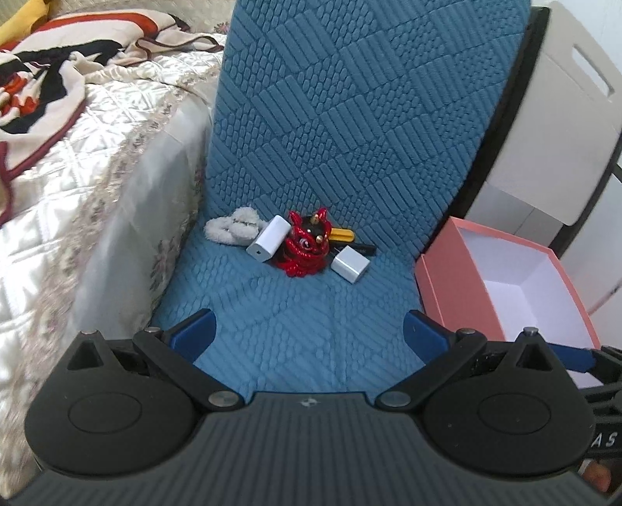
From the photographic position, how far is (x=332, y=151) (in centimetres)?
35.8

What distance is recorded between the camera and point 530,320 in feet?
1.45

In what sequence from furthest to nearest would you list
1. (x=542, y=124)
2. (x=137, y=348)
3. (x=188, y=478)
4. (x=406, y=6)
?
(x=542, y=124) > (x=406, y=6) > (x=137, y=348) > (x=188, y=478)

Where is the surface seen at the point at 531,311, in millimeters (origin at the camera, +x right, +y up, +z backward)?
(453, -129, -461)

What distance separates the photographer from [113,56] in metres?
0.43

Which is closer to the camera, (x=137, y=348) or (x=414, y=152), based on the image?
(x=137, y=348)

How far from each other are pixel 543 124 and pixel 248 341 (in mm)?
503

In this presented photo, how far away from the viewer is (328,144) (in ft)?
1.16

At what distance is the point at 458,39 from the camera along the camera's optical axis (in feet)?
0.81

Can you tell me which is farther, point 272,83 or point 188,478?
point 272,83

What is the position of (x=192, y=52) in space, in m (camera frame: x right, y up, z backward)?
(-0.285, 0.471, -0.542)

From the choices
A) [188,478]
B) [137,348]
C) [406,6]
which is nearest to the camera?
[188,478]

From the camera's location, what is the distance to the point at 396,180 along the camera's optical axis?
377mm

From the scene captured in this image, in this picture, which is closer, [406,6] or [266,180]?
[406,6]

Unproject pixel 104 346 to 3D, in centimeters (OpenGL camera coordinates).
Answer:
(-6.7, -3.2, -7.3)

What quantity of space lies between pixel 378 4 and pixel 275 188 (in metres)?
0.28

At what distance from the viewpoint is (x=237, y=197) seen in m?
0.40

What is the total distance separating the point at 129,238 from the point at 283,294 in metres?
0.20

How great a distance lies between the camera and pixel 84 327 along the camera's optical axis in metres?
0.17

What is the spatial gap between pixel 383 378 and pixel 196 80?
513 millimetres

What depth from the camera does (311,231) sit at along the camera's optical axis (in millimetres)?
358

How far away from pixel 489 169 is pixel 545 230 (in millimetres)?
408

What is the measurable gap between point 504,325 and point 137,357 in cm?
53.0
